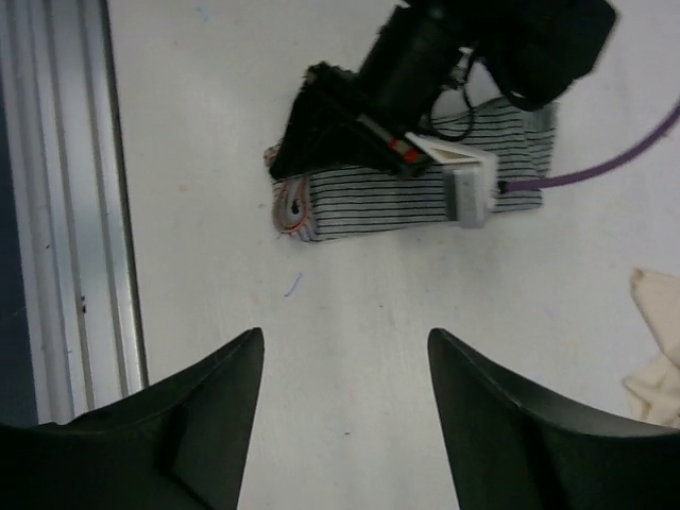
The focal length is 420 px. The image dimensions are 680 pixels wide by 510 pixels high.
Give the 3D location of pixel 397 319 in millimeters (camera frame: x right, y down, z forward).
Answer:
(43, 50, 364)

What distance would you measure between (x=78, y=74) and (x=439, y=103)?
0.319 metres

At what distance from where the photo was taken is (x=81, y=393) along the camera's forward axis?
350mm

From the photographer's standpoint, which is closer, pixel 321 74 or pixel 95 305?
pixel 321 74

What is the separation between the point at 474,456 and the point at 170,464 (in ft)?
0.221

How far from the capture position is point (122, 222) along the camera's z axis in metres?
0.358

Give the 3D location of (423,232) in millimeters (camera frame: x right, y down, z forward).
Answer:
(66, -26, 368)

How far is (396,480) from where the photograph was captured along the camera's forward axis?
356 millimetres

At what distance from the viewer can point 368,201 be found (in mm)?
366

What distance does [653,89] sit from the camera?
38.3 cm

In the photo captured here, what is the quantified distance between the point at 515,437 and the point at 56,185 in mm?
408

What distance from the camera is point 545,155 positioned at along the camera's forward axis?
0.373 metres

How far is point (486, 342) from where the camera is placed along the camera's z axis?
1.198 feet

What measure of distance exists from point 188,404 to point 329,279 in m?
0.281

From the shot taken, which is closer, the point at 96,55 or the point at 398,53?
the point at 398,53

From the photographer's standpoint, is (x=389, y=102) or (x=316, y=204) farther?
(x=316, y=204)

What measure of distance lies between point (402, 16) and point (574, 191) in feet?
0.743

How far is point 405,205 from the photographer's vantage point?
0.366m

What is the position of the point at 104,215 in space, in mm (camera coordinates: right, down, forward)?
(-210, -40, 357)

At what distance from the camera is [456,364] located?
0.116 metres

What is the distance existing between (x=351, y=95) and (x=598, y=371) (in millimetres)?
317
